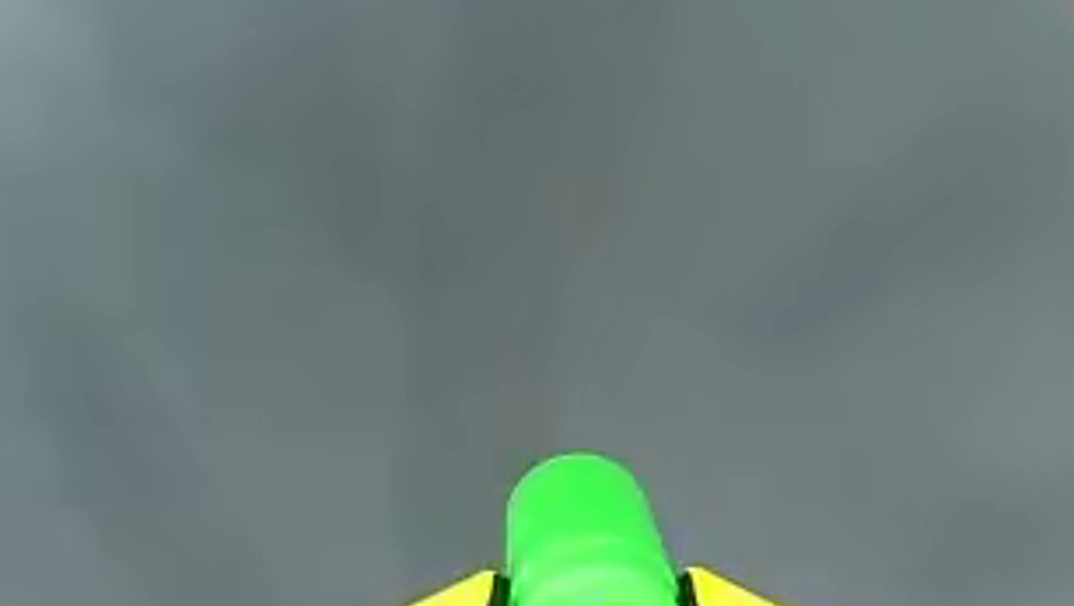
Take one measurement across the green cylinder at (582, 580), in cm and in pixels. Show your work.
Physical size ≈ 2.5 cm
Endpoints: (506, 588), (677, 571)
Size in the image = √((677 − 506)² + (588 − 571)²) = 172 px
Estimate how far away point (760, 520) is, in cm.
21.0
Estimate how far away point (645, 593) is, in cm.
9.7
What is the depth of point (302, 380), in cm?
19.9
